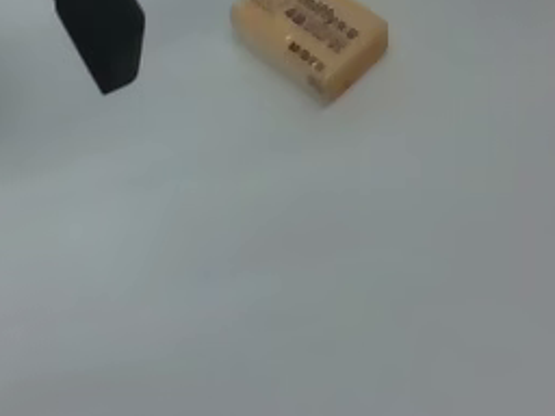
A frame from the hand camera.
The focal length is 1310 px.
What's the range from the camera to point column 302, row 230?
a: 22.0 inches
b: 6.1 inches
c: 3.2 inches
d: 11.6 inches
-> d: 11.6 inches
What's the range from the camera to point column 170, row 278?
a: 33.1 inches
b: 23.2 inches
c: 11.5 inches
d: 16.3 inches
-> c: 11.5 inches
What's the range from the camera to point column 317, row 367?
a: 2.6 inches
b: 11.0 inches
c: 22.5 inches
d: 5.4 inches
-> b: 11.0 inches
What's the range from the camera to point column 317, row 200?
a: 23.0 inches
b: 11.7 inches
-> b: 11.7 inches
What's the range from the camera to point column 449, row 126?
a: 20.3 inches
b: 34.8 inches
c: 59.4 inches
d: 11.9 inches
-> d: 11.9 inches
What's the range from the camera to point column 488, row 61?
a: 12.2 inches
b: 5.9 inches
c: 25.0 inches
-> a: 12.2 inches
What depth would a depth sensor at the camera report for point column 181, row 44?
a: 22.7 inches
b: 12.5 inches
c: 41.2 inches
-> b: 12.5 inches
